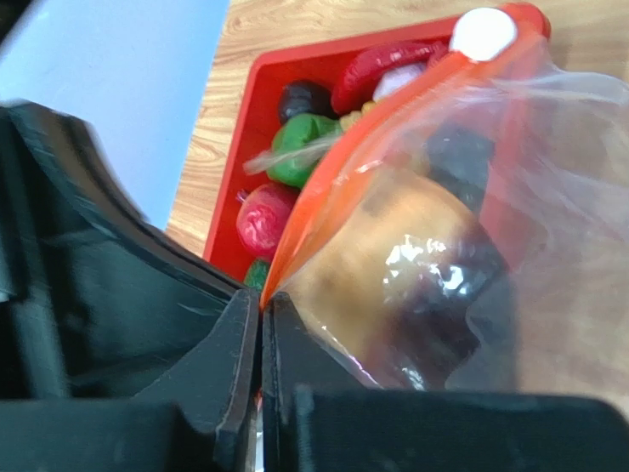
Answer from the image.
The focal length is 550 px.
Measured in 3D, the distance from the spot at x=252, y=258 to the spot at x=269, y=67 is 19 cm.
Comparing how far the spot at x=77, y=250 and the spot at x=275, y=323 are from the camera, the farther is the spot at x=77, y=250.
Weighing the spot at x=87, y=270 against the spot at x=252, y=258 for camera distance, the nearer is the spot at x=87, y=270.
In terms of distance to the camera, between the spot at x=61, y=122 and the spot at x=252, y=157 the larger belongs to the spot at x=252, y=157.
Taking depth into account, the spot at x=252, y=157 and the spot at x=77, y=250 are 41 cm apart.
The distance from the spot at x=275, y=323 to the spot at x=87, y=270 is 6 cm.
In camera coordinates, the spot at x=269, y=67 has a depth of 54 cm.
